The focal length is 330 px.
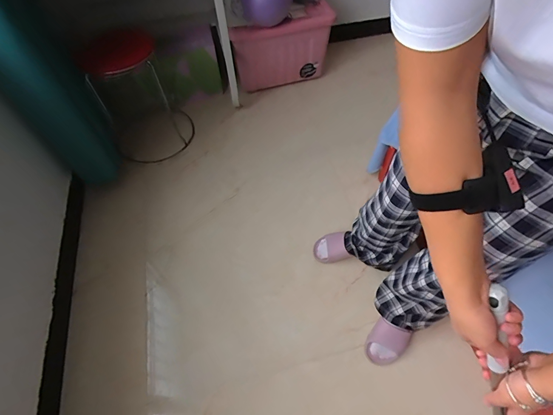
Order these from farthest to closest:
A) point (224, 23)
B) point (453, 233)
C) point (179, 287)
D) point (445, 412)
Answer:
point (224, 23), point (179, 287), point (445, 412), point (453, 233)

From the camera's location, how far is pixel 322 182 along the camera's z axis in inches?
54.80

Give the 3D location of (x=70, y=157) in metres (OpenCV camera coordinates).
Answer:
(-0.782, -0.191, 1.238)

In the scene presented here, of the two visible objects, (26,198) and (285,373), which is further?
(26,198)

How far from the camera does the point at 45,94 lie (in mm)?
1038

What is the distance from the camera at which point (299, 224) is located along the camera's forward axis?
1298 millimetres

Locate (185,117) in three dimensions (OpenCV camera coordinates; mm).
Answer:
(-377, -372, 1348)

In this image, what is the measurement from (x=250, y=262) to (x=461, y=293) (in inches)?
35.24

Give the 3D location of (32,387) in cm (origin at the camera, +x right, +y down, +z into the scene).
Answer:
(-63.4, 46.7, 85.0)

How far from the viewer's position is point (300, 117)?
63.13 inches

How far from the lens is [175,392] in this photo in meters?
0.913

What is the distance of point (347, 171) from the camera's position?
1416 mm

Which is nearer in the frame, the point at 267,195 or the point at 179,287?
the point at 179,287

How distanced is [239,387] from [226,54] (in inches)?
46.55

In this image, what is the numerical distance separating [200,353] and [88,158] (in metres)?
0.870

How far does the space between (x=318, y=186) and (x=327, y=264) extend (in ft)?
1.182

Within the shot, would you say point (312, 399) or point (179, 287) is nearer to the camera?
point (312, 399)

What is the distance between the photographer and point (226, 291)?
1130 mm

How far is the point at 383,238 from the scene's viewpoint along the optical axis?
32.77 inches

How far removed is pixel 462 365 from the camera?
3.045 ft

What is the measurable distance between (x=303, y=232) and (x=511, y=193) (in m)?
0.951

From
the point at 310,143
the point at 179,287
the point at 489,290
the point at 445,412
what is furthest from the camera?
the point at 310,143

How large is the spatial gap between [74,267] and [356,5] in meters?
1.656
